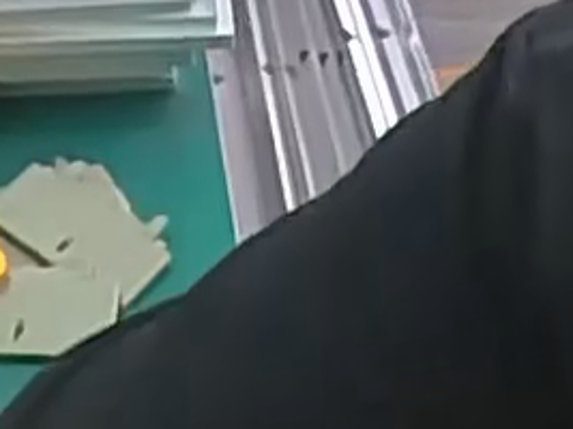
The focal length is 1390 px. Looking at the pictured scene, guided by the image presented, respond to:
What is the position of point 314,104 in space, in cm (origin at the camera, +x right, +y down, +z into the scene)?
(2.2, -8.7, 110.3)

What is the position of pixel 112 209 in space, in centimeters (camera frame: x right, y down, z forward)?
(-8.5, -0.3, 67.5)

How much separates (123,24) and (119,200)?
93 mm

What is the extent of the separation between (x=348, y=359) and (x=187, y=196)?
44.6 centimetres

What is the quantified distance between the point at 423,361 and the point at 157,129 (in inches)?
20.20

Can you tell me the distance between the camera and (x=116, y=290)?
0.642m

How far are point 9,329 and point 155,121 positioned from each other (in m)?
0.172

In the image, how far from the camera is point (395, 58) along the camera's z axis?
42.45 inches

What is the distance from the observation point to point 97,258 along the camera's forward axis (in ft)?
2.138

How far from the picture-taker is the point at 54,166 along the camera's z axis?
27.45 inches

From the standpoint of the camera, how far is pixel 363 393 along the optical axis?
0.825 feet

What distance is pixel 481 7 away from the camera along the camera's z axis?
1871 millimetres

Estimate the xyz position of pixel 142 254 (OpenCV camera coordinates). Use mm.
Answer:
(-69, 19, 660)

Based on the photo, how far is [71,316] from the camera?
63.6 centimetres

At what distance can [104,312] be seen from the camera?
63.8cm

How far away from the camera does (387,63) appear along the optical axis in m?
1.102

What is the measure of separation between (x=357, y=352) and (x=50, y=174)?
45.8 centimetres

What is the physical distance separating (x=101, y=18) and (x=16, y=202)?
10.3 centimetres
